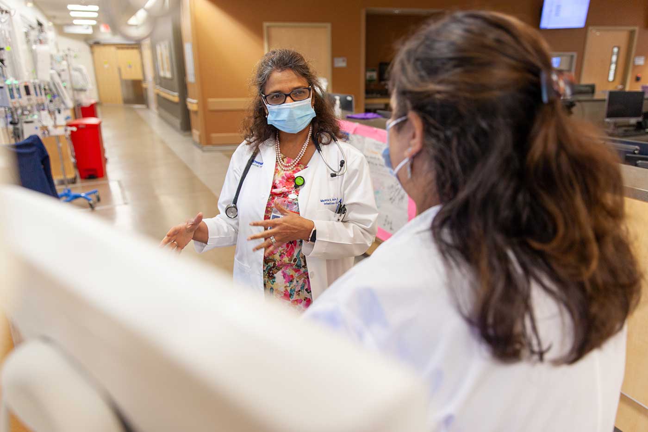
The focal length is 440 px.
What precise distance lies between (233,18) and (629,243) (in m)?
8.29

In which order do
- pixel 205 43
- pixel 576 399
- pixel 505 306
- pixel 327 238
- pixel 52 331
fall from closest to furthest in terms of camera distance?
1. pixel 52 331
2. pixel 505 306
3. pixel 576 399
4. pixel 327 238
5. pixel 205 43

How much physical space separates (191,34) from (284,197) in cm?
727

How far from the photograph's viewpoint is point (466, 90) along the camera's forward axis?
61 centimetres

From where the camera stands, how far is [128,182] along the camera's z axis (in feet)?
20.2

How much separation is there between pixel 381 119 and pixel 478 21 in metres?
3.35

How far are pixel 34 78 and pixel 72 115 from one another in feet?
7.26

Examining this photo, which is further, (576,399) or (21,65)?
(21,65)

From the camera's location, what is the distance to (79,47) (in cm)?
1812

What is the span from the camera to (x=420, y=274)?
58 centimetres

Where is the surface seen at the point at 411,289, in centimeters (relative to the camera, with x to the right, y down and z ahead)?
(11, 10, 57)

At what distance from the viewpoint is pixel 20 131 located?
4707 mm

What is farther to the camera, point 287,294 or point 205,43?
point 205,43

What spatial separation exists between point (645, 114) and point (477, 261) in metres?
6.66

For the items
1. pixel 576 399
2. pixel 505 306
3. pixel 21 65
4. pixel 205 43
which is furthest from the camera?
pixel 205 43

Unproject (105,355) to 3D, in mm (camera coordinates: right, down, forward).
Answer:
(-148, 95, 296)

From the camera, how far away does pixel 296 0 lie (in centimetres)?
805

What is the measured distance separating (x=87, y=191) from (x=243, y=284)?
15.4 feet

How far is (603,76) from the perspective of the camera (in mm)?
10086

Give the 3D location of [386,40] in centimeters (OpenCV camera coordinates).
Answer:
(153, -430, 1071)

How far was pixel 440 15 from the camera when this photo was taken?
28.0 inches

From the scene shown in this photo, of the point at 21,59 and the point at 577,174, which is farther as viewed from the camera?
the point at 21,59

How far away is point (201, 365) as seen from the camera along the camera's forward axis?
216 mm
